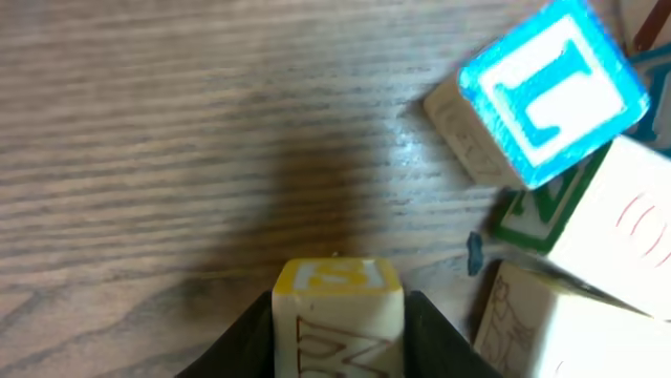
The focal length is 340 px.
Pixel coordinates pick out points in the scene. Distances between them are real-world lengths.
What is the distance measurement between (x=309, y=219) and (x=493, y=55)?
2.53 inches

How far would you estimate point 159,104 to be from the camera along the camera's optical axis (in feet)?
0.340

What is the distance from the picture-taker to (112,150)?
0.344 ft

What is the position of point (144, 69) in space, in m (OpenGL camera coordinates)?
(-0.059, 0.037, -0.103)

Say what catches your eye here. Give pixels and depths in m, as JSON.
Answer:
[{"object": "line drawing", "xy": [512, 320], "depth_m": 0.086}, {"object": "cube", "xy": [338, 305], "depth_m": 0.075}]

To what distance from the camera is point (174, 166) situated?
0.105 m

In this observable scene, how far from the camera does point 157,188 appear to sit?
105 millimetres

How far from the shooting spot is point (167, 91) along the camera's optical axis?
0.103 metres

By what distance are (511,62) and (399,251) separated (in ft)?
0.192

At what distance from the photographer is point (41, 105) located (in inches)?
4.13

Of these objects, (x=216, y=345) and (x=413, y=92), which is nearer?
(x=216, y=345)

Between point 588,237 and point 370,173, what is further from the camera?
point 370,173

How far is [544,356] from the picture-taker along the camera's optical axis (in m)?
0.074

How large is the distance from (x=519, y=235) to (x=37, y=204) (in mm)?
143

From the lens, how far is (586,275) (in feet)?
0.237

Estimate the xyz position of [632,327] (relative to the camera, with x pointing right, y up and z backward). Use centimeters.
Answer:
(6.4, -3.0, -7.3)

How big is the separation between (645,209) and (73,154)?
0.152 metres
